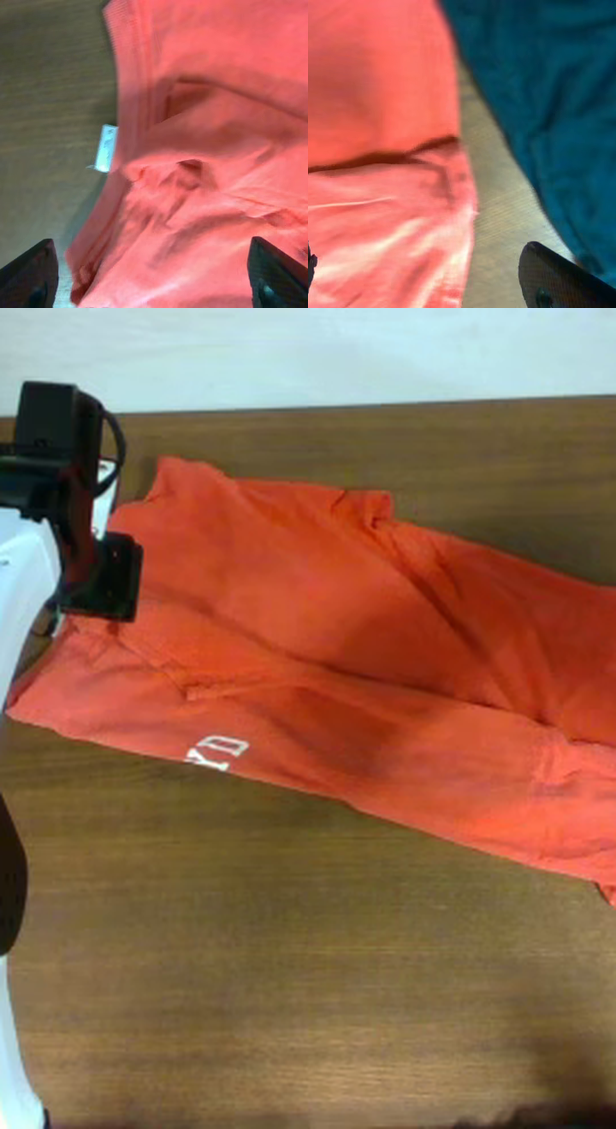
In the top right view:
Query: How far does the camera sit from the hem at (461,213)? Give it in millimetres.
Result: About 210 mm.
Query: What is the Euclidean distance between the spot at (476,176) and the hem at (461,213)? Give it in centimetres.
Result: About 3.1 cm, straight-line.
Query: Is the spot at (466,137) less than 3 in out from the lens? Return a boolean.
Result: false
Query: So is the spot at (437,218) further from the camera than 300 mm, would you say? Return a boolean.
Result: false
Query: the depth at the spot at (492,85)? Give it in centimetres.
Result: 18.4 cm, roughly.
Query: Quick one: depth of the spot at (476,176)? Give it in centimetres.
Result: Depth: 20.4 cm.
